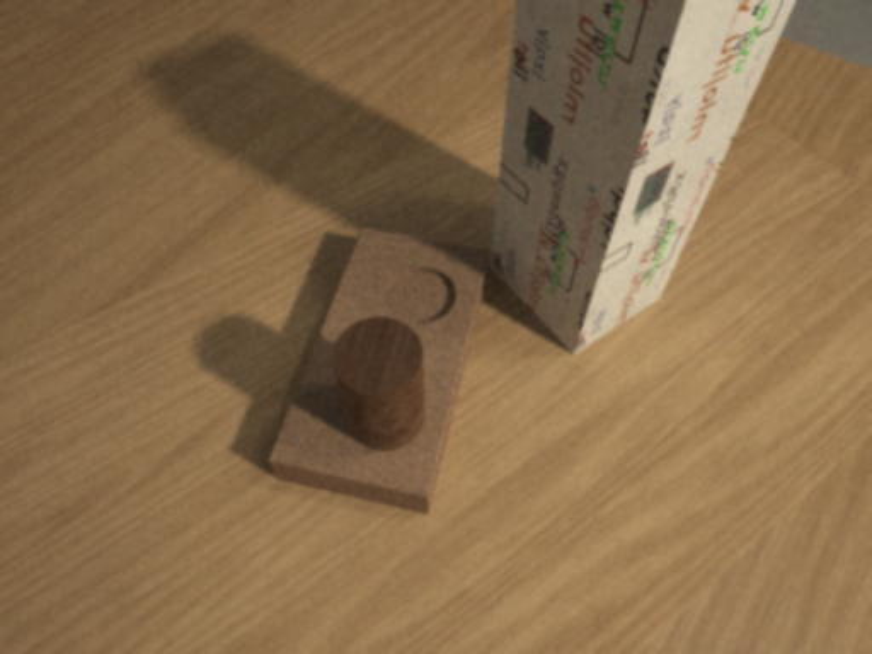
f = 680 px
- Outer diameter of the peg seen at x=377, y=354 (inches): 1
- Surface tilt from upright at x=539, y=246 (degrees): 0
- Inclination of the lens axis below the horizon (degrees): 56
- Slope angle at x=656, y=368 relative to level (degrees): 0
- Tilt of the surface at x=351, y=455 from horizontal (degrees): 0
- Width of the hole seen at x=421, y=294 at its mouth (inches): 1
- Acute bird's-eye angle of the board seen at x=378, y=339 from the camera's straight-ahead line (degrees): 14
